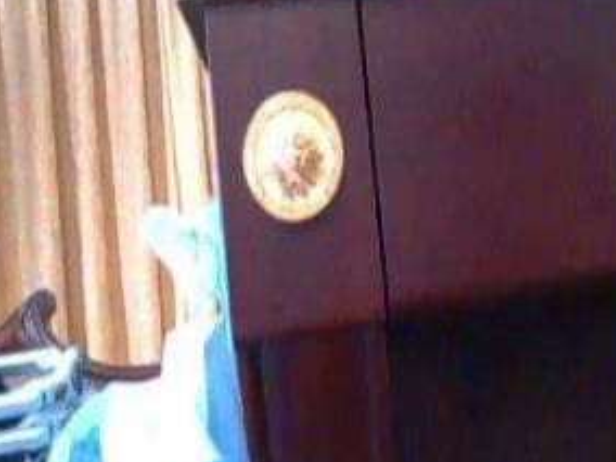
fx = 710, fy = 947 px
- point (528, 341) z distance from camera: 34 centimetres
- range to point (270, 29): 33 centimetres
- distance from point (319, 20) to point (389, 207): 7 centimetres
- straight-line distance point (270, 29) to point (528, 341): 17 centimetres
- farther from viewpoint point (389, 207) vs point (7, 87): Point (7, 87)
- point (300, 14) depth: 33 centimetres
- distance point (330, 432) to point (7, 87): 262 centimetres
